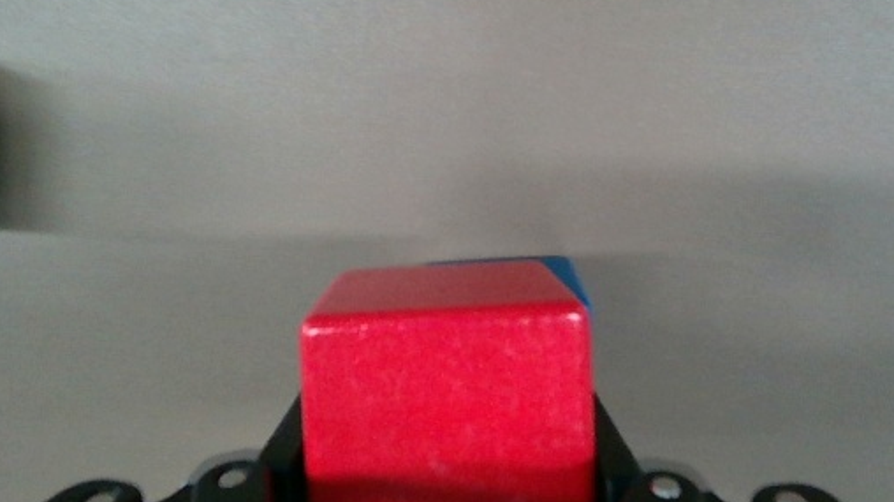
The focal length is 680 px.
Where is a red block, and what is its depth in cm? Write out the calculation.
Position in the image: (447, 395)
Opposite edges: (306, 436), (592, 416)
Size in pixels = √((592 - 306)² + (436 - 416)²) = 287 px
Real size ≈ 5.1 cm
Depth = focal length × real size / size in pixels = 680 × 5.1 / 287 = 12.1 cm
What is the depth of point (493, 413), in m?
0.120
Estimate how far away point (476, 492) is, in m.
0.120
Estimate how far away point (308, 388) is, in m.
0.119
